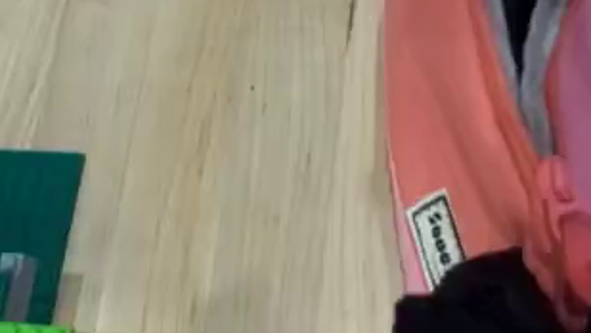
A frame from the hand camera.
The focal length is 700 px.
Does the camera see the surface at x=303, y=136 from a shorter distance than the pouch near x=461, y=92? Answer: no
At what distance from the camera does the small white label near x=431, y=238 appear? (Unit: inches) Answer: Maybe 8.1 inches.
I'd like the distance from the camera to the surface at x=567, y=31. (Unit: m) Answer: Roughly 0.192 meters from the viewpoint.
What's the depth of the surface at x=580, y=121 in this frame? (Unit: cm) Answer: It's about 18.7 centimeters away.
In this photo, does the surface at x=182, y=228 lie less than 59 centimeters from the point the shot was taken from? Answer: yes
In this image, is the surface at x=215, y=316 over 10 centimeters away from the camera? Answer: yes
